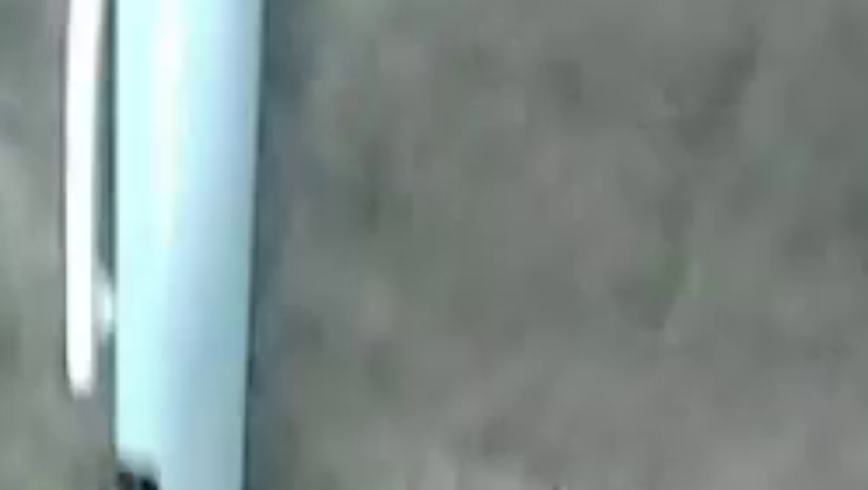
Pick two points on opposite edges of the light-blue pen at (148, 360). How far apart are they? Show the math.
Real size ≈ 1.7 cm
Opposite edges: (69, 357), (247, 364)
Apparent size = sqrt((247 - 69)^2 + (364 - 357)^2) = 178 px
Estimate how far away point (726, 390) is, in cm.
14.1
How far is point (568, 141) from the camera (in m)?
0.132
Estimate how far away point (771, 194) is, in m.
0.134
